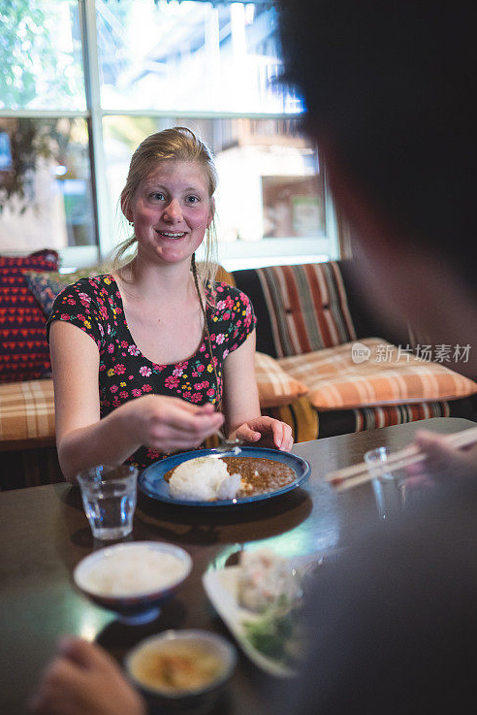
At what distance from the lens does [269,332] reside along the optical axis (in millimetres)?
3119

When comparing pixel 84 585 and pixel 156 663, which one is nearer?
pixel 156 663

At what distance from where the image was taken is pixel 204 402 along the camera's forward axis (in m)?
1.54

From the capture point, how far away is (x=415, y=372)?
8.18 ft

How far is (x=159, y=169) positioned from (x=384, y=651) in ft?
4.09

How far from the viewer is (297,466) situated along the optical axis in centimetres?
111

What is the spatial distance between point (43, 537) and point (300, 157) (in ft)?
2.52

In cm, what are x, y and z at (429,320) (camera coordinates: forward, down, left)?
(32, -2, -9)

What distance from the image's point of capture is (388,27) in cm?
27

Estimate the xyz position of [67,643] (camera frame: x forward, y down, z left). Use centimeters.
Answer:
(43, 19, 11)

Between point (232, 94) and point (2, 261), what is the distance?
5.49ft

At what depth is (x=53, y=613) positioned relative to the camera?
70cm

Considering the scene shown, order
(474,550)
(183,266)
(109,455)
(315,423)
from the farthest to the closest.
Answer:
(315,423) > (183,266) > (109,455) > (474,550)

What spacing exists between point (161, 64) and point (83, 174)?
0.75 meters

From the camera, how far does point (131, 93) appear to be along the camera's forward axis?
3418mm

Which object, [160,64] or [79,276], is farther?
[160,64]

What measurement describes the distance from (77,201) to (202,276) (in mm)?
1952

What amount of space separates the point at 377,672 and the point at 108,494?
1.79ft

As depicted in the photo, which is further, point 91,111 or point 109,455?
point 91,111

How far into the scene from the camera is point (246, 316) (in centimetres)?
167

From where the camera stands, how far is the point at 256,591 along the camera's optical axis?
0.59m

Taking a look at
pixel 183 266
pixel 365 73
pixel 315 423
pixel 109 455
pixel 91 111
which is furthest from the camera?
pixel 91 111

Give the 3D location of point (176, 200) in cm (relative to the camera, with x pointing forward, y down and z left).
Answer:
(147, -36, 14)
